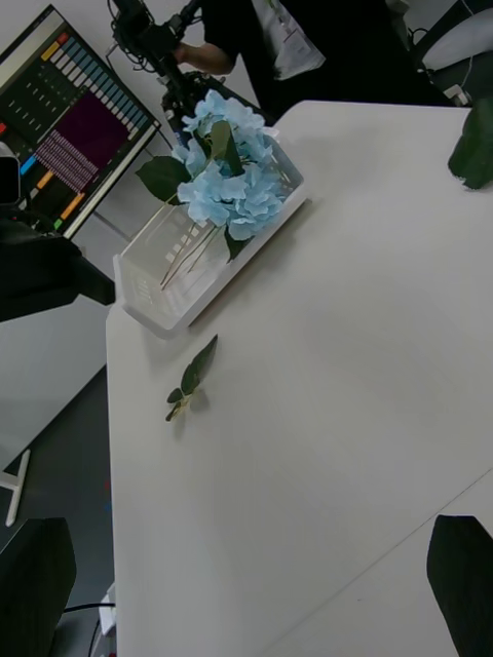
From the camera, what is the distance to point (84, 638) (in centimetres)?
158.8

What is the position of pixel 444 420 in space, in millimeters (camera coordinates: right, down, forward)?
(164, 73, 325)

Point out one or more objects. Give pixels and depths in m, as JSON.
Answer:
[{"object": "blue flowers", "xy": [227, 175], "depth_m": 0.583}]

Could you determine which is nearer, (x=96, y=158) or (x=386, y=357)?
(x=386, y=357)

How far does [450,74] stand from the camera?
1.95 m

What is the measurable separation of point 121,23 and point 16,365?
2.42 m

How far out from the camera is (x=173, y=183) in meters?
0.68

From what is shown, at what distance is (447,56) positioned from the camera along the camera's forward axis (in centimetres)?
193.8

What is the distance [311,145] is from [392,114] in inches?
6.89

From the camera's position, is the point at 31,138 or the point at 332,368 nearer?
the point at 332,368

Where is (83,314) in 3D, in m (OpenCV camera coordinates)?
(-1.032, -0.100, 2.642)

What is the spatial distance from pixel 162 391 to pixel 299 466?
0.32m

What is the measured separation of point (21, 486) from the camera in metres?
2.82

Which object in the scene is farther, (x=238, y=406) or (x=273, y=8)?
(x=273, y=8)

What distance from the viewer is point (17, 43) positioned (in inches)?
63.45

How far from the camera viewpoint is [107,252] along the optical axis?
2.45 meters

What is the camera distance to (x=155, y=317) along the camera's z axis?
26.36 inches

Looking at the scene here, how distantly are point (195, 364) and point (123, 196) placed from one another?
1.93 metres
